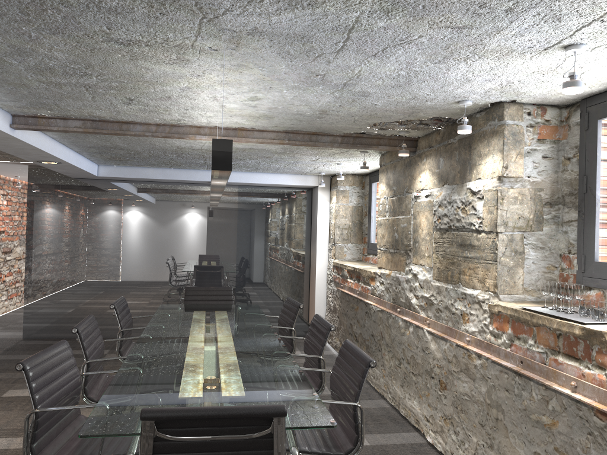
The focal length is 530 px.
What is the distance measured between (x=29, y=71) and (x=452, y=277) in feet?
8.60

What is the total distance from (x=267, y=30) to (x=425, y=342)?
2.55m

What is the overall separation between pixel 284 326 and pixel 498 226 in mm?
2167

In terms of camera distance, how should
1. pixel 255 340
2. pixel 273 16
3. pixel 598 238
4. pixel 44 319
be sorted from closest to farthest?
pixel 273 16, pixel 598 238, pixel 255 340, pixel 44 319

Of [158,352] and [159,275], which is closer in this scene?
[158,352]

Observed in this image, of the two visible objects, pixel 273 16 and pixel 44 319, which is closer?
pixel 273 16

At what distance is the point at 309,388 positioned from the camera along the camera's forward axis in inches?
93.9

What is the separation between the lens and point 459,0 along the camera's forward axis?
1632 mm

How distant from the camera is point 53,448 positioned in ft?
7.56

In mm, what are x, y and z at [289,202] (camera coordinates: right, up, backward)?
(-187, 339, -7063)

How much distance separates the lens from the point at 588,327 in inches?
83.1

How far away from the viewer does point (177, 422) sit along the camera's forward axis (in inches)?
68.5

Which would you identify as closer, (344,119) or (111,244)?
(344,119)

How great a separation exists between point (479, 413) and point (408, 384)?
40.7 inches

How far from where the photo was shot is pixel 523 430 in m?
2.56

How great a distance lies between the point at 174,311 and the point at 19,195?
10.0 ft

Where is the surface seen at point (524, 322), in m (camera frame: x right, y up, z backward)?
(1.07, -0.46, -2.55)

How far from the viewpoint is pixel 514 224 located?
9.32 ft

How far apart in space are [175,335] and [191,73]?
1.78 m

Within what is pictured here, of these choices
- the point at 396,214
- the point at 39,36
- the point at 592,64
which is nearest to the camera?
the point at 39,36

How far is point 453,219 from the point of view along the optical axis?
332 centimetres

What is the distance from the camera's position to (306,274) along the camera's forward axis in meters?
7.10

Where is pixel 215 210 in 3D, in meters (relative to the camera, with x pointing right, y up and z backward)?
(-1.16, 0.23, -6.92)
